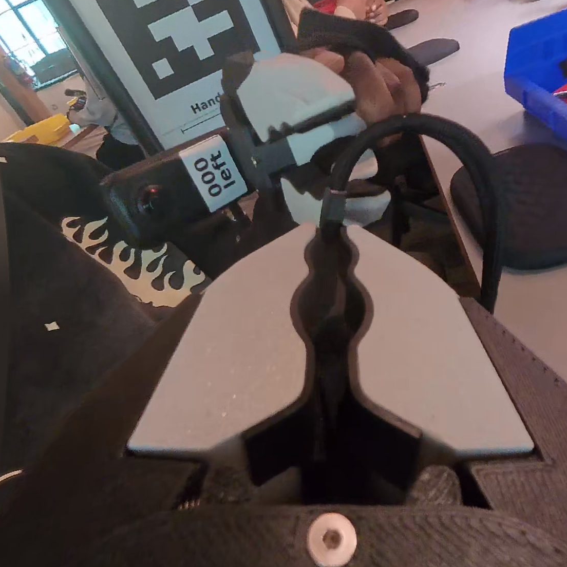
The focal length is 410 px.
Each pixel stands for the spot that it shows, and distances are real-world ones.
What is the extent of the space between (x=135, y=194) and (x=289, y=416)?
0.19 meters

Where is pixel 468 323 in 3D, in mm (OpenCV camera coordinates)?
(40, 8, 85)

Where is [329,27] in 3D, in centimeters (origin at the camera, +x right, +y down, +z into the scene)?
(2.6, -13.9, 21.3)

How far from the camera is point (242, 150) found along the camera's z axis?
0.773 ft

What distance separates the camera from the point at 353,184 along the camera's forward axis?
0.477 ft

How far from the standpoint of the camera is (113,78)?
0.52 metres

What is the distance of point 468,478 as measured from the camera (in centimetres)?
6.0

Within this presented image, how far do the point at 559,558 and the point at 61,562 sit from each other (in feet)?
0.20

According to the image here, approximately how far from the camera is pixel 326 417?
1.013 feet

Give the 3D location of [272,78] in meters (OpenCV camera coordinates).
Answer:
(-0.003, -0.075, 0.146)

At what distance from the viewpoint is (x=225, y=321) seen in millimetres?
91

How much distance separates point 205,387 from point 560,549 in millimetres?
57

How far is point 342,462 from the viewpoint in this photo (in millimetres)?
282

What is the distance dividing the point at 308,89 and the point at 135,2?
47.2 centimetres

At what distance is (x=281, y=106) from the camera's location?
148 mm

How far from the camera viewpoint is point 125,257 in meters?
0.36
